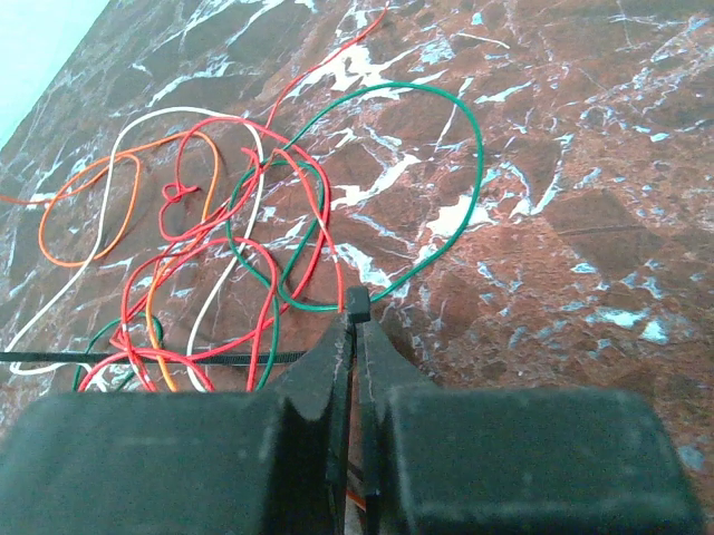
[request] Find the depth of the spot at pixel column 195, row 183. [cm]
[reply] Roughly 25.4 cm from the viewpoint.
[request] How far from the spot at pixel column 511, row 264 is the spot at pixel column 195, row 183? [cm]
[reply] About 19.0 cm, straight-line.
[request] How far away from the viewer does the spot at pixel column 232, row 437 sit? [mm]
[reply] It's about 32 mm away.
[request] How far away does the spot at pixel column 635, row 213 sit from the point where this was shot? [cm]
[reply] Approximately 12.7 cm.
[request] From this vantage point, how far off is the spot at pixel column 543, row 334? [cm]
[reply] Looks like 12.5 cm.
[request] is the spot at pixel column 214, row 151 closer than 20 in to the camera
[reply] yes
